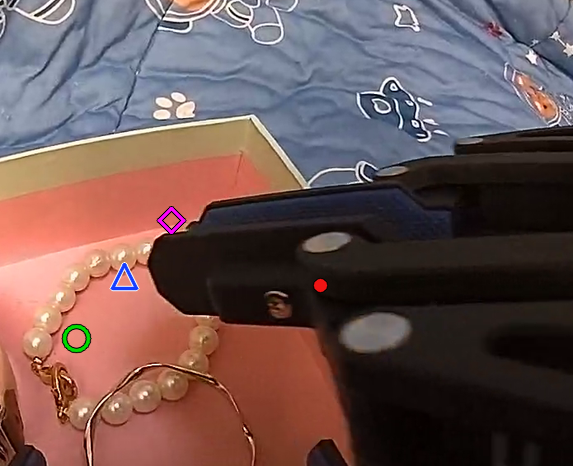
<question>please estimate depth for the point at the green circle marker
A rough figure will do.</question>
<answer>15cm</answer>
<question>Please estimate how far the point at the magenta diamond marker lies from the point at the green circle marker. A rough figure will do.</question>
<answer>6cm</answer>
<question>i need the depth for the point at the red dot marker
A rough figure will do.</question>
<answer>7cm</answer>
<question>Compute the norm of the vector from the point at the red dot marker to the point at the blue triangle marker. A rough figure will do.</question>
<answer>12cm</answer>
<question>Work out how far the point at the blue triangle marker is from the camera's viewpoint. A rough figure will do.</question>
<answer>17cm</answer>
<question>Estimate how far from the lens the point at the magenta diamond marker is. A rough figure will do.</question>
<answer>19cm</answer>
